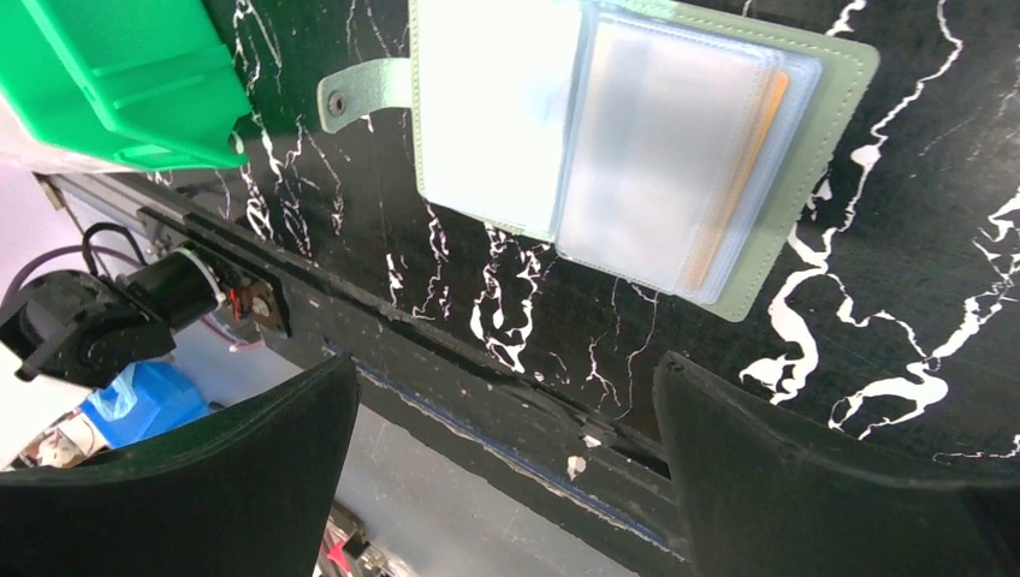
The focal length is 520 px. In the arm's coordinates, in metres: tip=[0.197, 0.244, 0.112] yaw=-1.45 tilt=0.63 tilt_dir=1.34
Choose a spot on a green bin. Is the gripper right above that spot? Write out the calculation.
Green bin: at (122, 89)
Where the gripper would land: (609, 227)
Error right in the picture ≈ -0.229 m
Error up in the picture ≈ 0.030 m
Picture right, in the arm's axes = (cos(yaw), sin(yaw)) = (cos(-1.45), sin(-1.45)) = (0.121, -0.993)
Picture up, in the arm's axes = (-sin(yaw), cos(yaw)) = (0.993, 0.121)
Move = error right × picture right + error up × picture up = -0.229 × (0.121, -0.993) + 0.030 × (0.993, 0.121) = (0.002, 0.231) m
New position = tip + move = (0.197, 0.244) + (0.002, 0.231) = (0.199, 0.475) m
Distance to move = √(0.002² + 0.231²) = 0.231 m
Lined up (within 0.02 m)? 0.231 ≥ 0.02, so no
